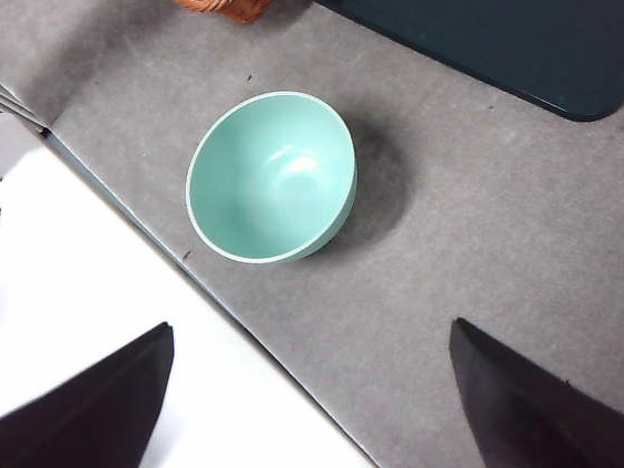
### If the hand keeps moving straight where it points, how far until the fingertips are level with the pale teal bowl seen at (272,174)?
The pale teal bowl seen at (272,174): 26.5 cm.

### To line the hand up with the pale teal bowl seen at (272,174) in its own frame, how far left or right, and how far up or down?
Go 3.1 cm left and 3.6 cm down.

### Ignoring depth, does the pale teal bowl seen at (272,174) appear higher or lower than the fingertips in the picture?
In the picture, the pale teal bowl seen at (272,174) appears higher than the fingertips.

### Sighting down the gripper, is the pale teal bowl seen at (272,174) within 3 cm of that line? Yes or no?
No

